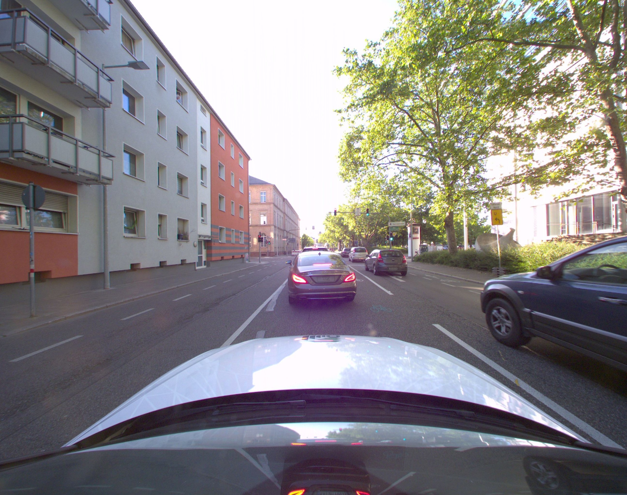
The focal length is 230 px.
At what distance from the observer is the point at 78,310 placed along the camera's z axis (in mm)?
6214

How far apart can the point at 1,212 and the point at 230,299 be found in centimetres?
668

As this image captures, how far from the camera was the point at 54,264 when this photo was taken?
7483 mm

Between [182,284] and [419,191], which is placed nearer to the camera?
[182,284]

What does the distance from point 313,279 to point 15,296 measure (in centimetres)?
854

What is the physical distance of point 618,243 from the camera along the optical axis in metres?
2.44

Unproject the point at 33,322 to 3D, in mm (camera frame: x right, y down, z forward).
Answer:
(-6417, 1704, 5305)

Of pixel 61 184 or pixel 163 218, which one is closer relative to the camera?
pixel 61 184

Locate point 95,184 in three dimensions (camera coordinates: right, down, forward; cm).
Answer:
(-796, -218, 839)

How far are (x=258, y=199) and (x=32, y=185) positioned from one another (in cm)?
3857

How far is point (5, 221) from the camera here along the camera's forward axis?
21.9 ft

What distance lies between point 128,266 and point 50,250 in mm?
3031

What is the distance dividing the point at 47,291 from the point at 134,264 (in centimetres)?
361

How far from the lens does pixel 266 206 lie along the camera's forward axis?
147ft

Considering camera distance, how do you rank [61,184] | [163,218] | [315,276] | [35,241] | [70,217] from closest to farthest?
[315,276]
[35,241]
[61,184]
[70,217]
[163,218]

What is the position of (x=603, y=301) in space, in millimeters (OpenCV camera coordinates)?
(2911, 560, 2390)

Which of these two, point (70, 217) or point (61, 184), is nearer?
point (61, 184)

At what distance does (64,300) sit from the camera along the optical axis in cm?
728

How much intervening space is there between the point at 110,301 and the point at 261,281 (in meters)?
5.40

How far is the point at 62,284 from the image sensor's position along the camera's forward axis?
7.88m

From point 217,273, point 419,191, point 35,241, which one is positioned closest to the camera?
point 35,241

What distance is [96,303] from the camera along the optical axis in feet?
23.0

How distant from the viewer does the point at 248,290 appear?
29.3 feet
